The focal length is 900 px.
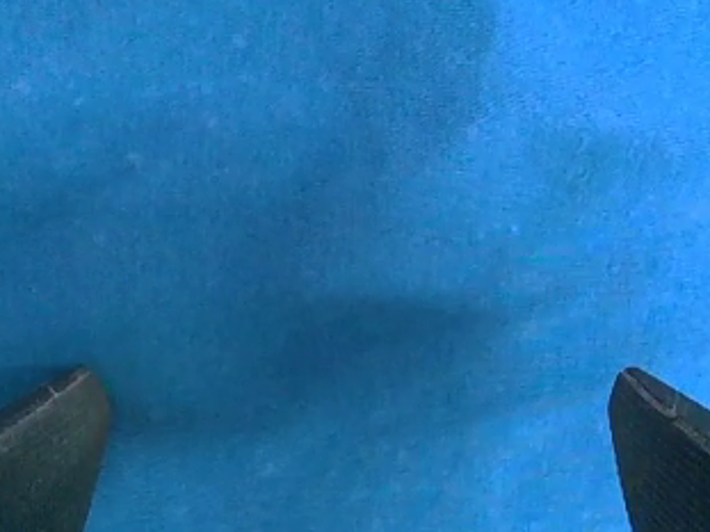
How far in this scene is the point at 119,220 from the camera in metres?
0.145

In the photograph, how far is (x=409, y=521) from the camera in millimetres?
171

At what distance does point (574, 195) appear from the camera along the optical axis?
0.528ft

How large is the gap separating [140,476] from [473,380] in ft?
0.205

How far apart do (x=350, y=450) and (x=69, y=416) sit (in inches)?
2.09

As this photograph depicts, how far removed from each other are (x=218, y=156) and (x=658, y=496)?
8.4 cm

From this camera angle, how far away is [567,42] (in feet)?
0.501

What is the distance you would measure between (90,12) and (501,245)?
0.258 feet

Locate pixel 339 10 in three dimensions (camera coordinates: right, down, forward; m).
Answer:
(-0.002, -0.040, 0.142)

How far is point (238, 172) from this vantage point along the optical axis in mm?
146

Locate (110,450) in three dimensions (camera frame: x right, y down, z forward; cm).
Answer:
(-4.2, 3.2, 15.4)

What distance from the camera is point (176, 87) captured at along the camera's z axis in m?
0.140

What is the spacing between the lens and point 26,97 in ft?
0.449

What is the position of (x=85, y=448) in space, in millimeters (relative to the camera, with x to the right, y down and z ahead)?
(-42, 29, 141)

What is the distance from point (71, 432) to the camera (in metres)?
0.136

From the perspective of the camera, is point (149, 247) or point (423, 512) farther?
point (423, 512)

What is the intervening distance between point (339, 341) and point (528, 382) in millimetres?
39

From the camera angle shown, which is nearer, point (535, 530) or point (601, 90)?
point (601, 90)

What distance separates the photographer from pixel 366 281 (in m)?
0.157

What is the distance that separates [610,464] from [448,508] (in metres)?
0.035

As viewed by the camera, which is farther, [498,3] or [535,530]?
[535,530]
